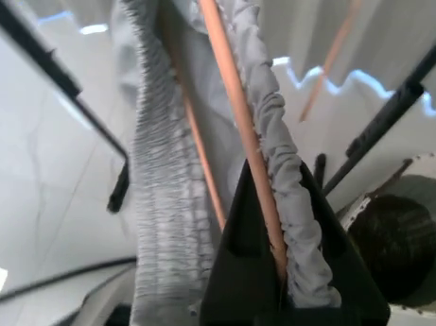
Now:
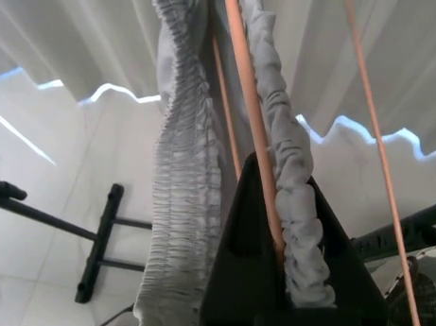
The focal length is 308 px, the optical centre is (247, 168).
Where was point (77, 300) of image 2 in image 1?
[108, 208]
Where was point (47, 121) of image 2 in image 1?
[88, 59]
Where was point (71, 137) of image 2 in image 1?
[108, 74]
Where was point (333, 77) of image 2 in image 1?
[351, 22]
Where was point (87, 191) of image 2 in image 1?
[121, 120]
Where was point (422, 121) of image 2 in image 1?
[430, 77]
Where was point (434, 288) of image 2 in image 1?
[430, 218]
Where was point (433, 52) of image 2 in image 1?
out of view
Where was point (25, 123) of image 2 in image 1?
[68, 59]
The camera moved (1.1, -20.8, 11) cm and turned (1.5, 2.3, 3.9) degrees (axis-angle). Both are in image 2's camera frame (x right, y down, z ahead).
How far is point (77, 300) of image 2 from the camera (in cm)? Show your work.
In image 1: (108, 208)
Lens distortion: small
With the camera's turn undone = (108, 208) rotated by (-1.5, -2.3, -3.9) degrees = (96, 227)
Shift in y = 227 - 300 = -73 px
Pixels from centre = 227 - 168 = 59 px
Depth = (focal length * move down - pixels from centre * move ahead) / shift = (308 * (-20.8) - 59 * 11) / (-73) = (-6406.4 - 649) / (-73) = -7055.4 / (-73) = 96.6 cm
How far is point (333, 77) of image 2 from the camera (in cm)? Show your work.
In image 1: (351, 22)
Lens distortion: small
With the camera's turn undone = (351, 22) rotated by (-1.5, -2.3, -3.9) degrees = (327, 27)
Shift in y = 27 - 77 = -50 px
Pixels from centre = 27 - 168 = -141 px
Depth = (focal length * move down - pixels from centre * move ahead) / shift = (308 * (-20.8) - (-141) * 11) / (-50) = (-6406.4 - (-1551)) / (-50) = -4855.4 / (-50) = 97.1 cm
